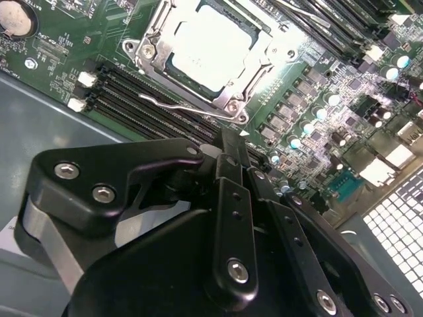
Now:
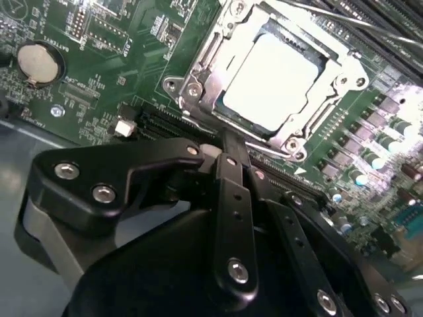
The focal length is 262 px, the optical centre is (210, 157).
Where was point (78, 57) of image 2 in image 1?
[49, 16]
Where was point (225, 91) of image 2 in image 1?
[173, 53]
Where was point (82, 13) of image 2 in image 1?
out of view
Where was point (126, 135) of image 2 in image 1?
[88, 85]
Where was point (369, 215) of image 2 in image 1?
[307, 180]
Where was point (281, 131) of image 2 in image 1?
[223, 93]
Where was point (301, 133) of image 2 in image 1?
[242, 97]
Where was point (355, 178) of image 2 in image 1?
[290, 142]
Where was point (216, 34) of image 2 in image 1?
[165, 2]
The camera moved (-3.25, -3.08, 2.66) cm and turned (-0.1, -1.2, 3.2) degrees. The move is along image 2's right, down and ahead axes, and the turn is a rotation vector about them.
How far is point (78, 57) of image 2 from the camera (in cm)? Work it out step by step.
Match in image 1: (49, 16)
Lens distortion: small
Without the rotation = (49, 16) rotated by (0.1, 1.2, -3.2) degrees = (49, 26)
Shift in y = 26 - 57 = -31 px
Pixels from centre = 26 - 157 = -131 px
Depth = (focal length × move down - pixels from centre × move ahead) / shift = (262 × (-3.08) - (-131) × 2.66) / (-31) = (-806.96 - (-348.46)) / (-31) = -458.5 / (-31) = 14.8 cm
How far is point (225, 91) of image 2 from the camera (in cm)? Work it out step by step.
Match in image 1: (173, 53)
Lens distortion: small
Without the rotation = (173, 53) rotated by (0.1, 1.2, -3.2) degrees = (173, 55)
Shift in x = 173 - 225 = -52 px
Pixels from centre = 173 - 210 = -37 px
Depth = (focal length × move right - pixels from centre × move ahead) / shift = (262 × (-3.25) - (-37) × 2.66) / (-52) = (-851.5 - (-98.42)) / (-52) = -753.08 / (-52) = 14.5 cm
